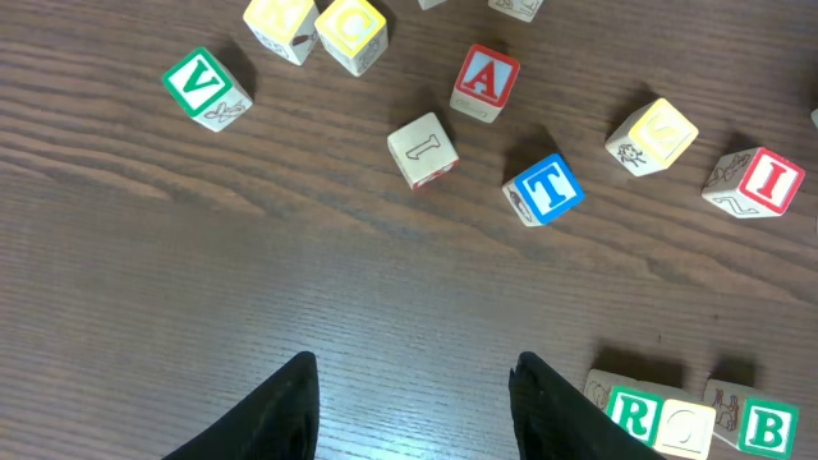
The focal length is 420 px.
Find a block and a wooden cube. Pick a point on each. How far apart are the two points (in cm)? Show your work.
Block: at (206, 90), depth ≈ 22.6 cm
Wooden cube: at (422, 148), depth ≈ 22.6 cm
Gap across the image ≈ 12.3 cm
Depth gap = 22.6 - 22.6 = 0.0 cm
Straight-line distance = √(gap across the image² + depth gap²) = √(12.3² + 0.0²) = 12.3 cm
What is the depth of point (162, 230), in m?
0.255
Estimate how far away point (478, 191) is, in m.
0.258
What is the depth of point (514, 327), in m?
0.256
